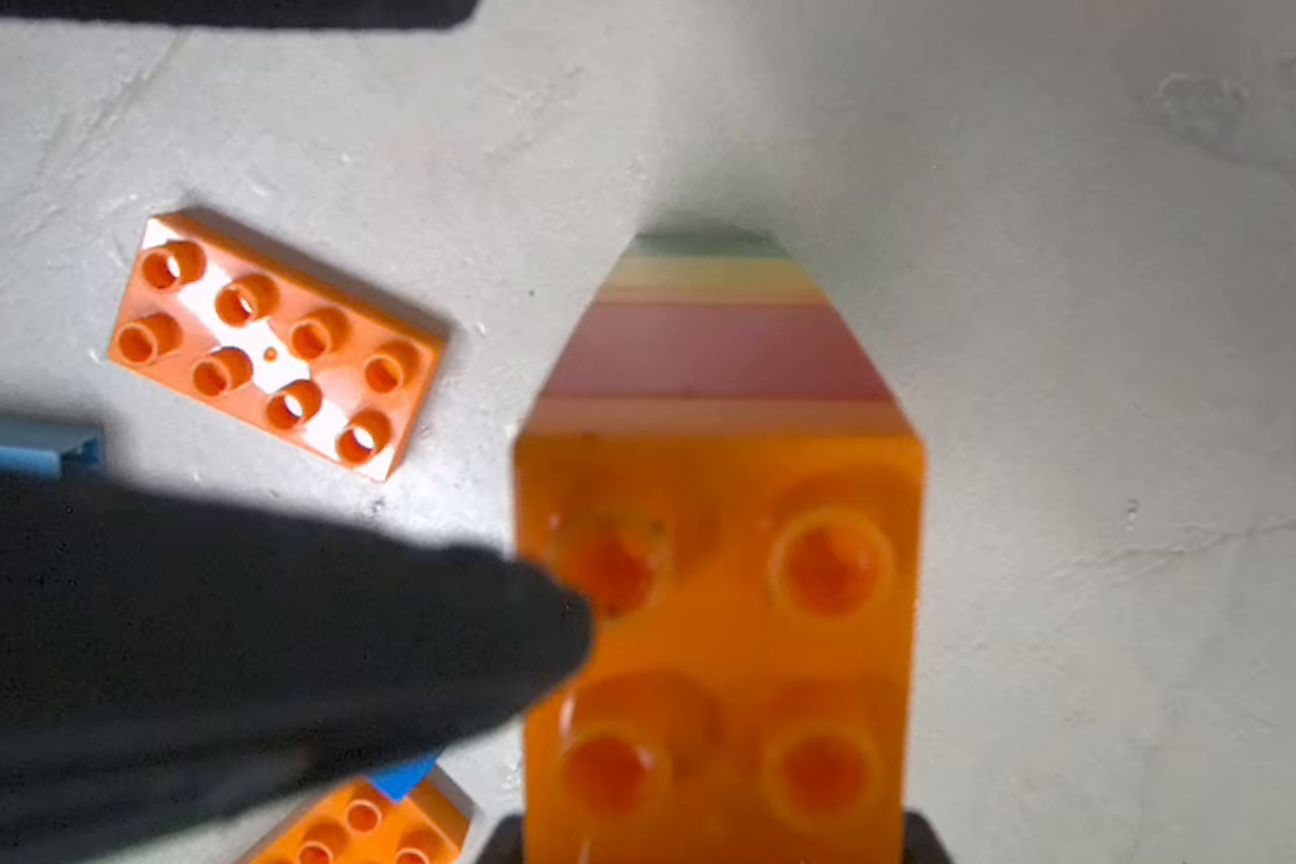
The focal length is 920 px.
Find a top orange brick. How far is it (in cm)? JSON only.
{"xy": [227, 328], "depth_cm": 19.5}
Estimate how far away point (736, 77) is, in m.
0.197
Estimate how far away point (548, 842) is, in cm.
7.8
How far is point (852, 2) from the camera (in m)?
0.194
